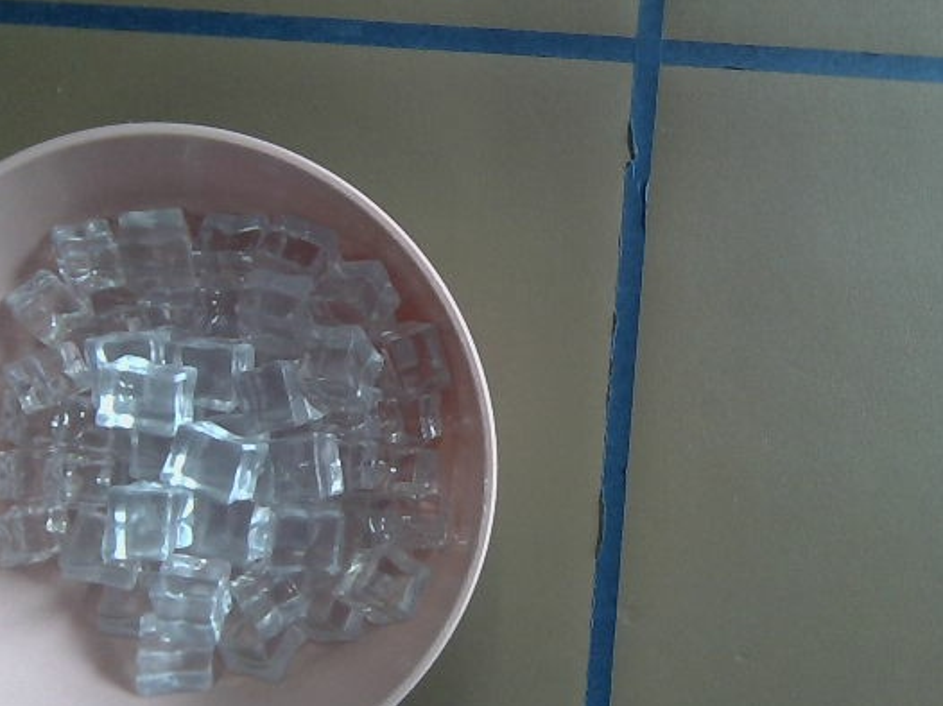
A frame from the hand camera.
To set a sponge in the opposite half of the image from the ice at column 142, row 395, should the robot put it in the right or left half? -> right
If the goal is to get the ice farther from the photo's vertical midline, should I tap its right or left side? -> right
